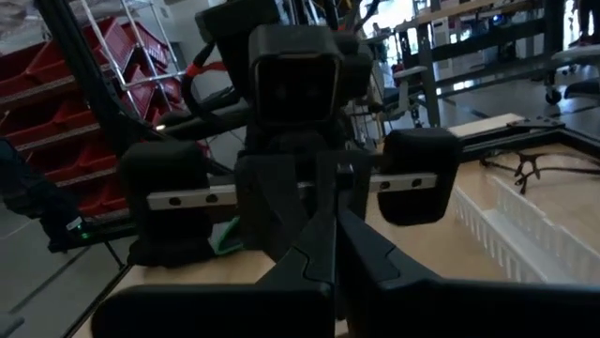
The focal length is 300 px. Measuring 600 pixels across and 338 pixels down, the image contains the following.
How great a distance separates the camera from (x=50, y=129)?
2.045 m

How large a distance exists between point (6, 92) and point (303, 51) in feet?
8.667

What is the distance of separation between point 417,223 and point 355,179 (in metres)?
0.072

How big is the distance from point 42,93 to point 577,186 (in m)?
2.644

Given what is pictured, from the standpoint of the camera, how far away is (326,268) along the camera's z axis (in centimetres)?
6.6

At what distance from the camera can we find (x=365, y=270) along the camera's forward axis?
67mm

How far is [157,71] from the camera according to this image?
7.760 feet

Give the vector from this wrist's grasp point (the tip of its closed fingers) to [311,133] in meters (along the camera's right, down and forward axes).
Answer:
(-0.005, -0.042, 0.084)

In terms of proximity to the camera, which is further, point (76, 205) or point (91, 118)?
point (91, 118)

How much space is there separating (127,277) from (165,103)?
2122mm

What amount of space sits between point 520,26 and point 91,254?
3579mm

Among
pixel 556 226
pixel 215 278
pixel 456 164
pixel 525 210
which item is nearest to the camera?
pixel 456 164

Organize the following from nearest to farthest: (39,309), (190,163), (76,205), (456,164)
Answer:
1. (190,163)
2. (456,164)
3. (76,205)
4. (39,309)

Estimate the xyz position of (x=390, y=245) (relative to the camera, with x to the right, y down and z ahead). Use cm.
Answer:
(2.2, 1.8, 7.5)

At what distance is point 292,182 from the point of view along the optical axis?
16.1 cm

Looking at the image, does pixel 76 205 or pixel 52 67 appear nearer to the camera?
pixel 76 205

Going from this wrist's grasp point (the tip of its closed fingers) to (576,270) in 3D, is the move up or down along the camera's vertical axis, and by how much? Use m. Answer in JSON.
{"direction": "down", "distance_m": 0.068}

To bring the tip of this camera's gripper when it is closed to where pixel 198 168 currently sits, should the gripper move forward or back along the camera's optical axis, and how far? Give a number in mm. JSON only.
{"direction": "forward", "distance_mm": 62}

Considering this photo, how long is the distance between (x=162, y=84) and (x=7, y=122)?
1066 millimetres

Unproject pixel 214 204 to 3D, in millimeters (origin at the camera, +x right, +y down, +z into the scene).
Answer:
(-51, 20, 179)

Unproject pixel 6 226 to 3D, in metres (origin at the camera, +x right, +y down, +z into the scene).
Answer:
(-3.054, 0.576, 3.125)

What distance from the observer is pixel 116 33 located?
205.8 centimetres

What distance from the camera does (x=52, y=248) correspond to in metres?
0.658

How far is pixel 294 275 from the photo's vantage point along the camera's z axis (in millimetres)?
62

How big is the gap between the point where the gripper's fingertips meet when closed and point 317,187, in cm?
5.6

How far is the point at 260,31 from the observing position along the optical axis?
0.559 ft

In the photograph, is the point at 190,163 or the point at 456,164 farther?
the point at 456,164
